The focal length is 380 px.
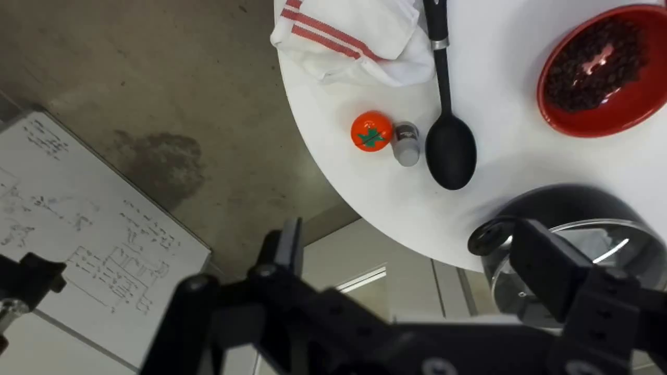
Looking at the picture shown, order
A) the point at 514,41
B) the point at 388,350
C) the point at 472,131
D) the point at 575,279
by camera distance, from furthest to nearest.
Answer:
the point at 472,131 → the point at 514,41 → the point at 575,279 → the point at 388,350

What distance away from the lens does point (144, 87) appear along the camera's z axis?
4.510 ft

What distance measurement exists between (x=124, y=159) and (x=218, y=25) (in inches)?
27.79

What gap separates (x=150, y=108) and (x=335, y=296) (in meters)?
1.525

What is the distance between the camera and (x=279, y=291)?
10.6 cm

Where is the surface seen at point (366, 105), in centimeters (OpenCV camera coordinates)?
(4.7, -12.0, 56.1)

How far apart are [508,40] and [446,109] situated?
0.370 feet

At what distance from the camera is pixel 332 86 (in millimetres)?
545

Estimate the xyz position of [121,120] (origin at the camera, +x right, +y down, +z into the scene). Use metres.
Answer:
(-0.807, -0.258, 1.454)

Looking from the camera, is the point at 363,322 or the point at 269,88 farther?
the point at 269,88

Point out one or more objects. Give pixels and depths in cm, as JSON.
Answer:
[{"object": "grey-capped shaker", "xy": [406, 145], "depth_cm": 52.2}, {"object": "black spoon", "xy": [452, 151], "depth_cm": 54.4}, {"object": "tomato", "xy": [372, 130], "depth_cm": 53.7}, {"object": "red bowl", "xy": [643, 91], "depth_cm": 48.7}, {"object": "white cloth", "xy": [359, 36], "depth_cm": 47.9}]

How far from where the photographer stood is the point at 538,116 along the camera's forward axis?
555mm

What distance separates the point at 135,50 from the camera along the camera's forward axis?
1293mm

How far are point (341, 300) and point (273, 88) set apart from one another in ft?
4.414

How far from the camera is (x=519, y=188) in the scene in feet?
2.072

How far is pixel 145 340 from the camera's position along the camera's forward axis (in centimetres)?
140.7

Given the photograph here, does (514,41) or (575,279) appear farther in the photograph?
(514,41)

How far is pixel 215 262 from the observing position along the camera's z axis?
6.187ft
